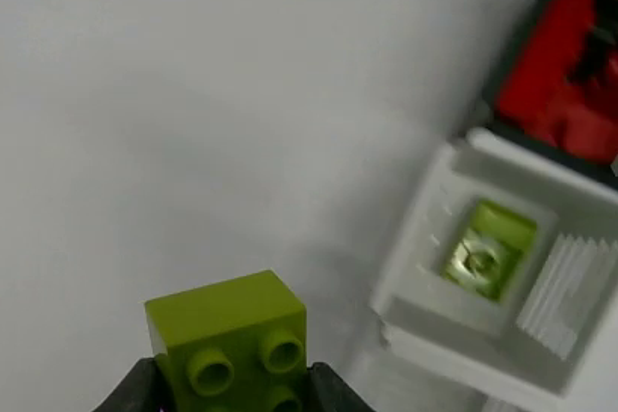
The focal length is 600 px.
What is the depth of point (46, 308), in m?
0.371
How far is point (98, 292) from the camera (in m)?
0.363
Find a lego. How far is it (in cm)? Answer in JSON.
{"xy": [228, 338], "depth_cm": 12.6}
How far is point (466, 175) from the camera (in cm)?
31.0
